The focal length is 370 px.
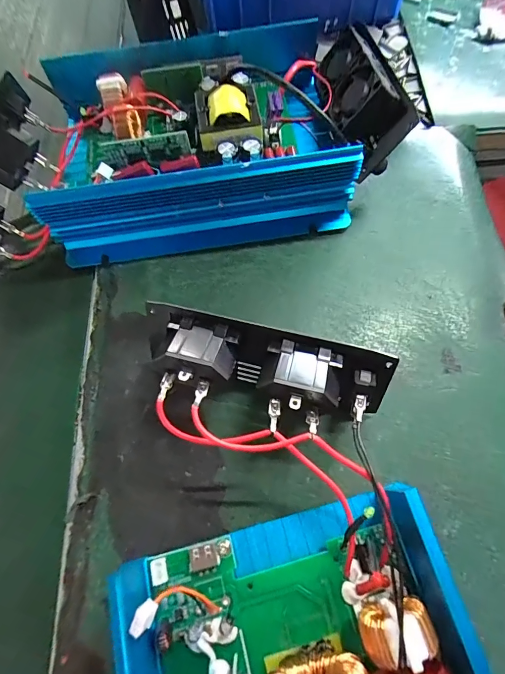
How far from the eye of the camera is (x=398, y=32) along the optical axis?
352 mm

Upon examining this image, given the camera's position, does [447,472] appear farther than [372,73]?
No

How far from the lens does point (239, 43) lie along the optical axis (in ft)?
0.96

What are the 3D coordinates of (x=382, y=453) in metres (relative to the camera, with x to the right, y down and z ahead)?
(0.078, 0.070, 0.222)

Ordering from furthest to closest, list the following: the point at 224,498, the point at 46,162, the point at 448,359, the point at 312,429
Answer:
the point at 46,162 → the point at 448,359 → the point at 224,498 → the point at 312,429

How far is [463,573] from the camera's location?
7.75 inches

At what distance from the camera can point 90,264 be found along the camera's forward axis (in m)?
0.27

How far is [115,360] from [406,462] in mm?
193

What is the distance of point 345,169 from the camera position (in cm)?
23.7

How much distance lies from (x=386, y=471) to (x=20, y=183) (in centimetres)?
31.6

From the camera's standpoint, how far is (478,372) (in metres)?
0.24

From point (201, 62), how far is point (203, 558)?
0.34 m

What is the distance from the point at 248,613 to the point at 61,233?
0.26 m

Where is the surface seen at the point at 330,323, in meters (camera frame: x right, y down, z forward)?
(0.053, -0.010, 0.253)

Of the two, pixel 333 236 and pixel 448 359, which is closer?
pixel 448 359

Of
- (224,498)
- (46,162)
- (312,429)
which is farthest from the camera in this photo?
(46,162)

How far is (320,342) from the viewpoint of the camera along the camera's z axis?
0.632ft

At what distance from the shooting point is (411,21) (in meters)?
0.36

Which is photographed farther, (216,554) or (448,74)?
(448,74)

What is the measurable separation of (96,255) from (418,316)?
0.24 metres

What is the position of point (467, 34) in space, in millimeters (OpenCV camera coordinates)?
(200, -282, 343)

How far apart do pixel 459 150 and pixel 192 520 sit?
1.118 ft

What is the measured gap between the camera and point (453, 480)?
214 mm
